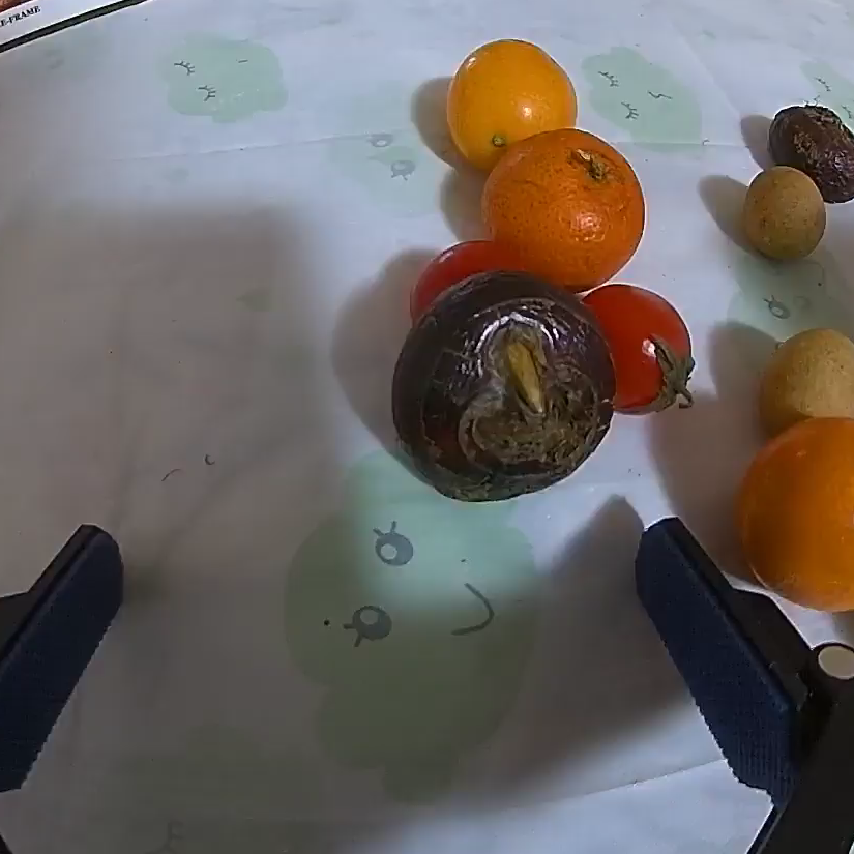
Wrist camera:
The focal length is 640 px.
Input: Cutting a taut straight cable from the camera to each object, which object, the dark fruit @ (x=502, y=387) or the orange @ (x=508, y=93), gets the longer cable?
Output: the orange
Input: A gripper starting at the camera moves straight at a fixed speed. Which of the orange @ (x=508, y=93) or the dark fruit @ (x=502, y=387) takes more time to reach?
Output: the orange
